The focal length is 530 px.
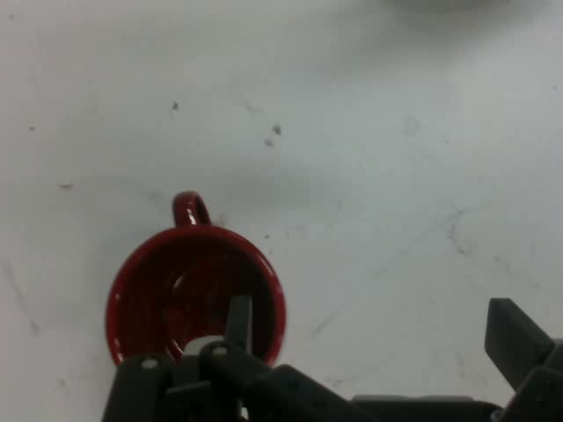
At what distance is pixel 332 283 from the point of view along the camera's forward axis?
372mm

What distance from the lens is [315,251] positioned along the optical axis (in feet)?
1.236

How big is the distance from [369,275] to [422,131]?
0.112 metres

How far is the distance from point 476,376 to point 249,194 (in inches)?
7.77

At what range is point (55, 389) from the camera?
14.69 inches

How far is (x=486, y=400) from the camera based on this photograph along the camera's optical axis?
0.351 meters

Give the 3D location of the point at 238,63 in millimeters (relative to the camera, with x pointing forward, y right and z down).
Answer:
(406, -33, -112)

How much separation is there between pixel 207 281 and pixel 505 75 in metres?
0.261

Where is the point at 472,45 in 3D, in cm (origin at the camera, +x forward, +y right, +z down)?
(39.4, 14.0, -12.2)

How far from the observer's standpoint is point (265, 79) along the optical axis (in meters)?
0.402

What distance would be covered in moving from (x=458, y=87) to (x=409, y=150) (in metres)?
0.059

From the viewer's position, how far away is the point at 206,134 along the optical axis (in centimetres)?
39.8

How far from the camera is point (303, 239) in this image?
0.379 m

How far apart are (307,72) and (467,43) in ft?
0.391

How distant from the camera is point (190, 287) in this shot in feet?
1.237

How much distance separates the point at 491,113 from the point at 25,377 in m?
0.378

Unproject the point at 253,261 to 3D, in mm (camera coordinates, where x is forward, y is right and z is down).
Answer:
(295, -16, 28)

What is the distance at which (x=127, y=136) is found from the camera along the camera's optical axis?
1.319 ft
